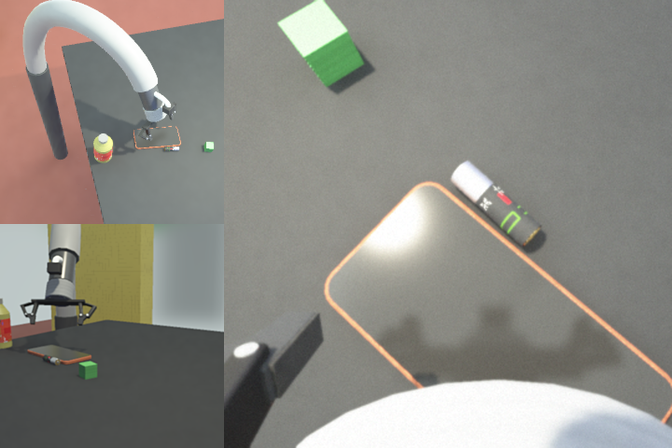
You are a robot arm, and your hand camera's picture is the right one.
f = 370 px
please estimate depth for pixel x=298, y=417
Approx. 7.2 inches.

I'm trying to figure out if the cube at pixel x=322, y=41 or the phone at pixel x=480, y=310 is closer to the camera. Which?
The phone.

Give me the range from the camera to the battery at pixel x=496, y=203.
Approx. 7.1 inches.

